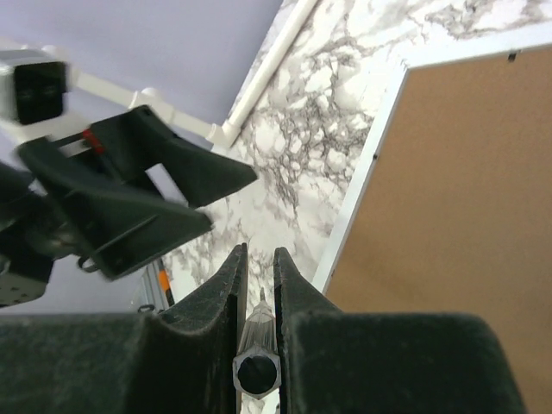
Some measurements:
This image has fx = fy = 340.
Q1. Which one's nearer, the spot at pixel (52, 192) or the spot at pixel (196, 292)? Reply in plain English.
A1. The spot at pixel (196, 292) is closer.

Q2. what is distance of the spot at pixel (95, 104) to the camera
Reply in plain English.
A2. I'd estimate 63.5 centimeters.

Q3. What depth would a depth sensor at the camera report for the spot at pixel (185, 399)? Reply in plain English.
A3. Estimated at 5.3 centimeters.

